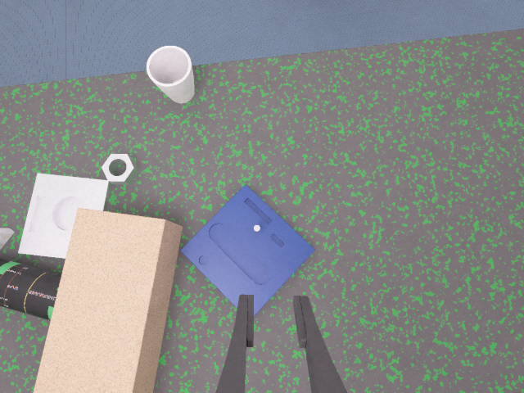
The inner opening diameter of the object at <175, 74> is 0.051 metres.
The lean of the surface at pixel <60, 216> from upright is 89°.
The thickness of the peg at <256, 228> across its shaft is 0.008 metres.
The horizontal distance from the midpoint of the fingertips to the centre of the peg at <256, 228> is 0.058 metres.
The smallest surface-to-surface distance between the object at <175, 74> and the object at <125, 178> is 0.098 metres.
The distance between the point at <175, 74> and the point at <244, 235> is 0.253 metres.
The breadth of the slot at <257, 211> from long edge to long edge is 0.008 metres.
